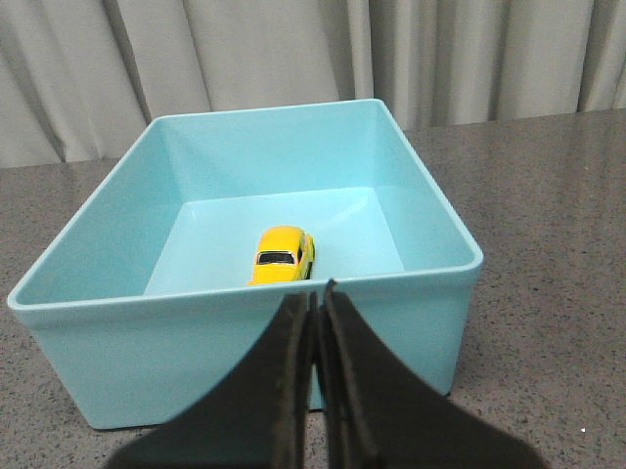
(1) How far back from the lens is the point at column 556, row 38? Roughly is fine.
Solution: 68 cm
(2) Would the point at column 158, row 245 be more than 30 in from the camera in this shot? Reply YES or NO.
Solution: NO
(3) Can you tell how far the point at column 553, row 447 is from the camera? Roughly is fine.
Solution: 26 cm
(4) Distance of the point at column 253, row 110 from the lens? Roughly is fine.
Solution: 50 cm
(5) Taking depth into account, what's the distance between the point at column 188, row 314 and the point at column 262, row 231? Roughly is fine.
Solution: 25 cm
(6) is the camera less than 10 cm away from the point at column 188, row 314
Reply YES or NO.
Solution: NO
